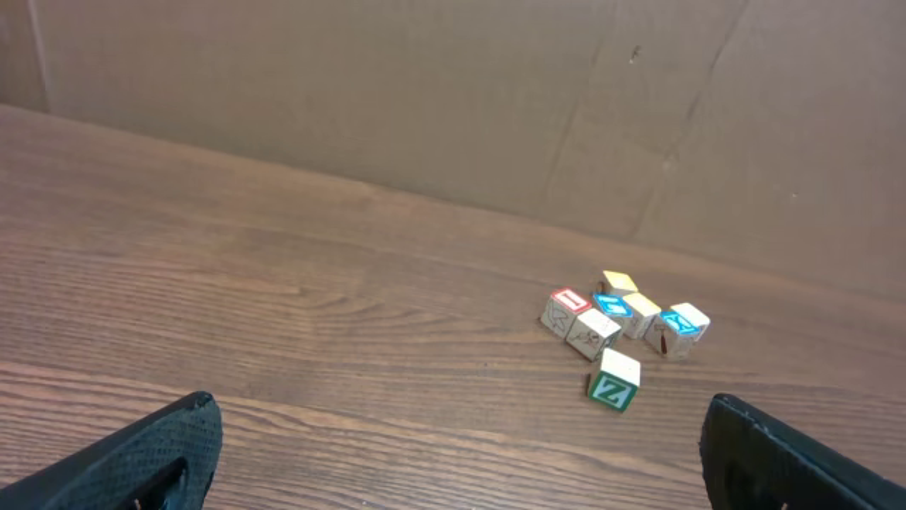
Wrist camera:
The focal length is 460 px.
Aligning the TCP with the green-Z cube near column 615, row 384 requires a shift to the right.
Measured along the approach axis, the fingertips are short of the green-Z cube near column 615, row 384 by 19.7 cm.
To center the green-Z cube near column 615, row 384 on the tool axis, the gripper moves 12.1 cm right and 16.6 cm down.
